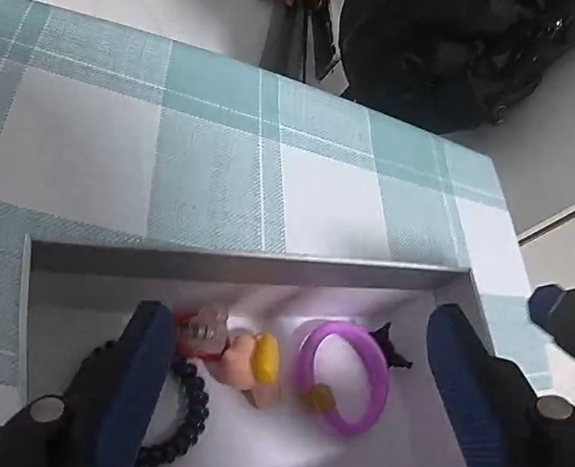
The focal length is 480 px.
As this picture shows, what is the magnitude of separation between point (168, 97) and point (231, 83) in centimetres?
4.4

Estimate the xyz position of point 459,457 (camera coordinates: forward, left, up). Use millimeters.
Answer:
(198, -79, -105)

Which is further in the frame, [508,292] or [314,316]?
[508,292]

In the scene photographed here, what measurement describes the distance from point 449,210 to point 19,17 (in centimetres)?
29.7

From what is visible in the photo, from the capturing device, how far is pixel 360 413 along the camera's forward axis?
0.710 ft

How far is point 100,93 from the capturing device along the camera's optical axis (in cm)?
21.8

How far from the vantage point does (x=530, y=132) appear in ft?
1.651

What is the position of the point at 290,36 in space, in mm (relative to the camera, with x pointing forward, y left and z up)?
(1000, -5, 431)

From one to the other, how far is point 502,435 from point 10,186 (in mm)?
191

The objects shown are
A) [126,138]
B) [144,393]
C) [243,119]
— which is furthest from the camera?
[243,119]

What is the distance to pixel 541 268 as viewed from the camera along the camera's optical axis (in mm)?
597

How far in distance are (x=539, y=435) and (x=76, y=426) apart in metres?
0.079

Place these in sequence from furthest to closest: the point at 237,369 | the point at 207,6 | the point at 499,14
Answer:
the point at 207,6 → the point at 499,14 → the point at 237,369

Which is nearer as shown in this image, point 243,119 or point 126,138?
point 126,138

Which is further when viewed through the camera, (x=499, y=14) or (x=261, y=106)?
(x=499, y=14)

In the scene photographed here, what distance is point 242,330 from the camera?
201mm

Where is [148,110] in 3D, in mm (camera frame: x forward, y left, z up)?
(230, 70, 61)

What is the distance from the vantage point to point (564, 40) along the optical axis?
15.93 inches

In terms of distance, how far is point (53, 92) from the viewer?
0.204 m

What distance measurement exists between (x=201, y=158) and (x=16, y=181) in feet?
0.305

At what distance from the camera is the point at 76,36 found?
0.728 feet

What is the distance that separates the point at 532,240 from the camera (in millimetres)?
513

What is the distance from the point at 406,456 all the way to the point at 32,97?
24.8cm
